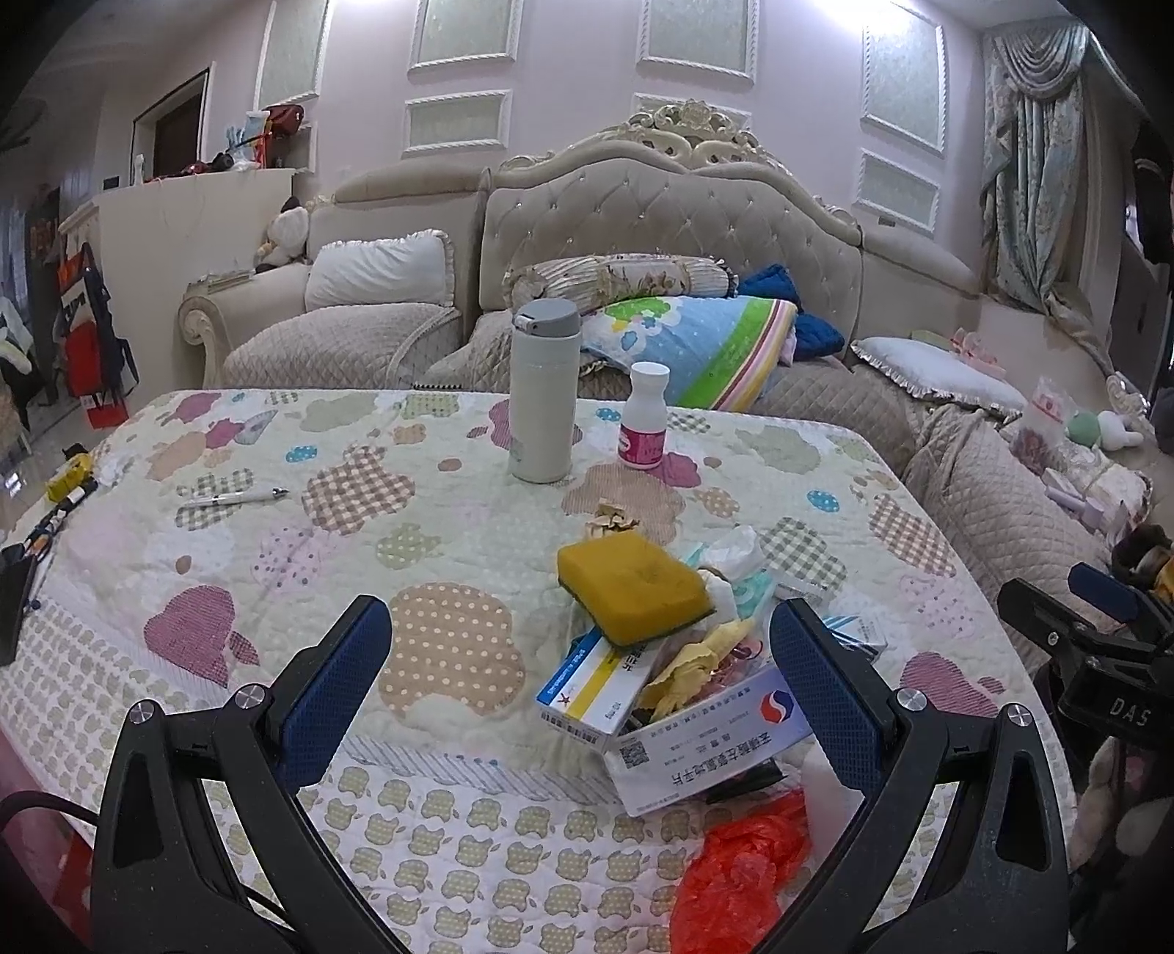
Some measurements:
Between the yellow sponge and the box located at <588, 700>, the one that lies farther from the camera is the yellow sponge.
A gripper closing on the yellow sponge needs an opening of about 2.8in.
